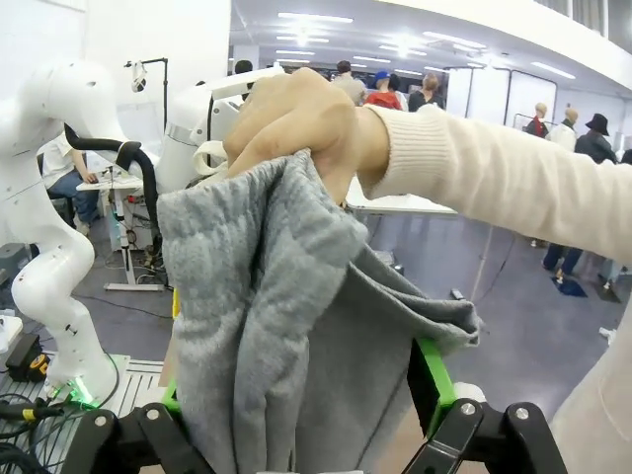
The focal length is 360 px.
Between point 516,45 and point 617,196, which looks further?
point 516,45

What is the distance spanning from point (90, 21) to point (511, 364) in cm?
520.3

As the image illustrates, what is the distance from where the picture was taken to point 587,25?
10.799 feet

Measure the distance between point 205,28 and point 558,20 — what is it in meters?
4.504

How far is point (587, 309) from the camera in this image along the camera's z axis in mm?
2419

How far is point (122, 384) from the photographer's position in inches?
31.18

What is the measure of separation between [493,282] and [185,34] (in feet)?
13.296

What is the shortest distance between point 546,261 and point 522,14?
10.294ft

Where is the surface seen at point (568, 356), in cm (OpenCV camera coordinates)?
(172.6, 73.8, 194.9)

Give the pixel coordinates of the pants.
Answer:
(267,326)

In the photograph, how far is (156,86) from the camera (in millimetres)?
2220

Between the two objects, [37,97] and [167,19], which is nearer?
[37,97]

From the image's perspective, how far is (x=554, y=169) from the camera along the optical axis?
0.952 feet

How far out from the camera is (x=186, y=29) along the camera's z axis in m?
3.306

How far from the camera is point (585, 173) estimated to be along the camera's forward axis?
287 millimetres

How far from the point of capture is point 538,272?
3.007 m

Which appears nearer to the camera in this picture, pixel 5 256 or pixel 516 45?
pixel 5 256

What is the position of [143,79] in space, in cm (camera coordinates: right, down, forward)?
(-120.2, -118.4, 211.4)
